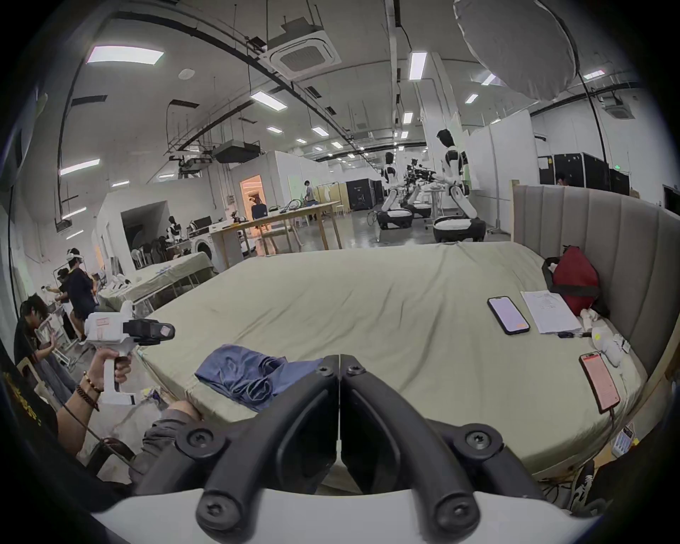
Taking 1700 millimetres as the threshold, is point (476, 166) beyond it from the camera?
yes

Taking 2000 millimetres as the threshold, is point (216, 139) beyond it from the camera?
yes

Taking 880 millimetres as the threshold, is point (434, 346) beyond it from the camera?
no

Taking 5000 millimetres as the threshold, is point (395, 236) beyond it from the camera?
no

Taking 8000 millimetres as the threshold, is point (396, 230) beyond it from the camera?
no

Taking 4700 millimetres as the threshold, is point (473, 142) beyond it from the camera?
no

